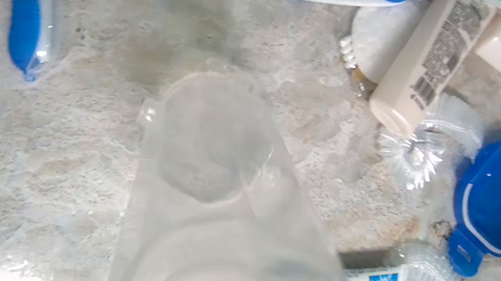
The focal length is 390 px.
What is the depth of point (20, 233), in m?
0.230
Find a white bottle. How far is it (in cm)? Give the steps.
Pixel: (457, 16)
Opposite edges: (405, 45), (450, 75)
Apparent size = √((450 - 405)² + (75 - 45)²) = 54 px
Actual size ≈ 3.4 cm
Depth = focal length × actual size / apparent size = 390 × 3.4 / 54 = 24.6 cm
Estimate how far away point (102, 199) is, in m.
0.237
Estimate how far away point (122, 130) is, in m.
0.234
